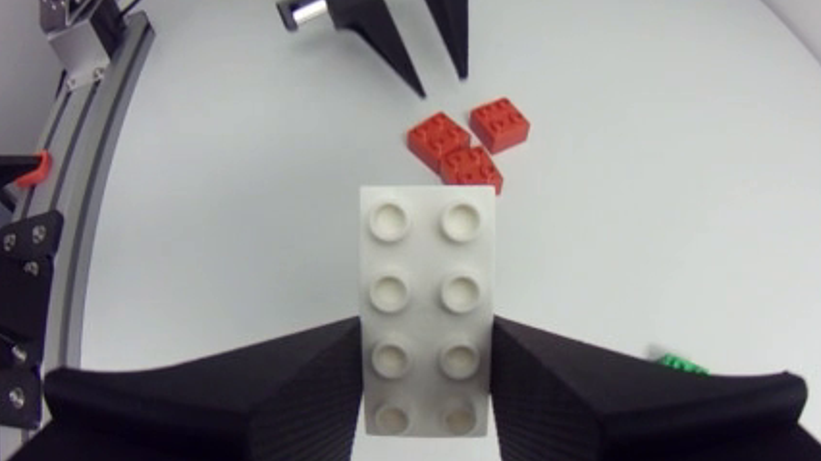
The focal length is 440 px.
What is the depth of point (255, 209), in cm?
28.8
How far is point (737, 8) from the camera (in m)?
0.470
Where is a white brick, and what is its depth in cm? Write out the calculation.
Pixel: (432, 272)
Edge pixels: (359, 311), (492, 311)
Span in pixels = 492 - 359 = 133 px
Physical span ~ 3.3 cm
Depth = focal length * physical span / span in pixels = 440 * 3.3 / 133 = 10.9 cm
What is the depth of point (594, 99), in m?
0.347
